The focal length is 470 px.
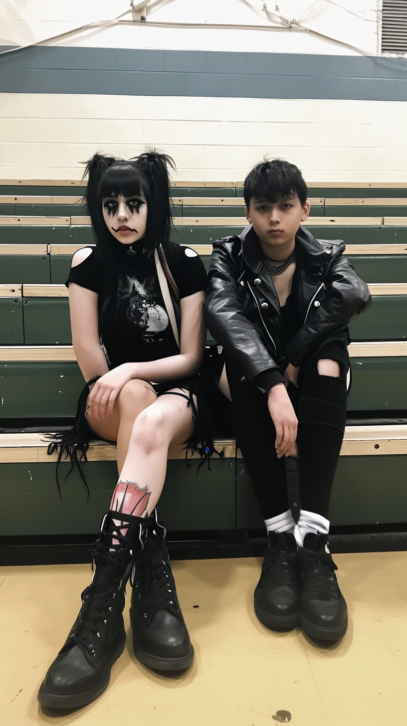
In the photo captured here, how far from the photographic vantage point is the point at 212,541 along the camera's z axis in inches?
42.1

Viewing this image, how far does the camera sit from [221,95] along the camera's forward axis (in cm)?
326

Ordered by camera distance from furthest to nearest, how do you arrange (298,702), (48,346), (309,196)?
1. (309,196)
2. (48,346)
3. (298,702)

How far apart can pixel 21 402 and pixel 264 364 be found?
0.66m

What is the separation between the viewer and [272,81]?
10.7ft

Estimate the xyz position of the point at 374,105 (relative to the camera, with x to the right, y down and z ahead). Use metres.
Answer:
(1.23, -1.86, 3.36)

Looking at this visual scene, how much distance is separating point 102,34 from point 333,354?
10.8ft

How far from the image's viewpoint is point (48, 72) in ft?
10.5

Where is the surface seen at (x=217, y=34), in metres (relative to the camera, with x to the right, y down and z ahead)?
(0.10, -2.26, 3.20)

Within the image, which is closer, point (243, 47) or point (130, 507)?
point (130, 507)

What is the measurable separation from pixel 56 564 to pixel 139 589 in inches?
12.1

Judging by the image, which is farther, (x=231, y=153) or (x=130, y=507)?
(x=231, y=153)

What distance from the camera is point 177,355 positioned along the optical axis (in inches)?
39.5

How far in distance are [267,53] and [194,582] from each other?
3.50 m

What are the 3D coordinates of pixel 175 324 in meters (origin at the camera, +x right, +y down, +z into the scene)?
(-0.06, -0.09, 1.03)

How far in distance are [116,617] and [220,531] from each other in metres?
0.40

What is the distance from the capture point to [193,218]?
6.92ft

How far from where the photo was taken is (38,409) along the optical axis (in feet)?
3.88

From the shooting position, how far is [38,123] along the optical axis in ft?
10.6

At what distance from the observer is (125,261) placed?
1.03 metres

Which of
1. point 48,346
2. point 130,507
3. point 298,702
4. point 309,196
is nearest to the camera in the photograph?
point 298,702

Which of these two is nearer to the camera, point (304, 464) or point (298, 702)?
point (298, 702)

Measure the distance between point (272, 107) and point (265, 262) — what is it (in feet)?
9.12
